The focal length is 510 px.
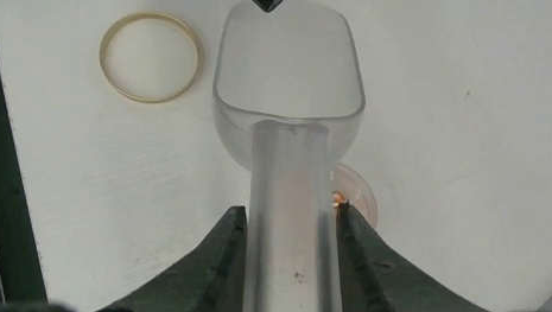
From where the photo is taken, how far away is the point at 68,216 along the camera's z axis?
0.416 metres

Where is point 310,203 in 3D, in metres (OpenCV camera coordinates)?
(0.009, 0.013, 0.138)

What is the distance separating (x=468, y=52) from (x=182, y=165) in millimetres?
314

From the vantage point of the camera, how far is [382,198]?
0.462 metres

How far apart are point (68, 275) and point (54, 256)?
1.9 cm

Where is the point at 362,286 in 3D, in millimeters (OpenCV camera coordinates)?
(15, 23, 89)

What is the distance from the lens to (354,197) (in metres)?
0.456

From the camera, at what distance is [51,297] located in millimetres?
398

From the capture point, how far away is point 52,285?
1.314 feet

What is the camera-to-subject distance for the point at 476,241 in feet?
1.520

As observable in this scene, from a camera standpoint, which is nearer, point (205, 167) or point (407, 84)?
point (205, 167)

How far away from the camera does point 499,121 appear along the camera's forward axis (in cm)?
50.5

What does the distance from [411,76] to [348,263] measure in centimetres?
43.1

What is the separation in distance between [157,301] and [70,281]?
35.9 centimetres

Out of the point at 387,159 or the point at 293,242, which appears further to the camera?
the point at 387,159

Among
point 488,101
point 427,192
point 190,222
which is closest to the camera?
point 190,222

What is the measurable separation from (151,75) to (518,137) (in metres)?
0.360

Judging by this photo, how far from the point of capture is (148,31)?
0.471m

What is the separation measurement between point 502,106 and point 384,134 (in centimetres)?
13.6

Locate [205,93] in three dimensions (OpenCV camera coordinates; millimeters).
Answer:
(-62, -57, 466)

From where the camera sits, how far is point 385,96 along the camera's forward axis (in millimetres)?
494

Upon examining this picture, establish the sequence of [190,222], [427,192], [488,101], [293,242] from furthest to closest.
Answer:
[488,101] > [427,192] > [190,222] > [293,242]
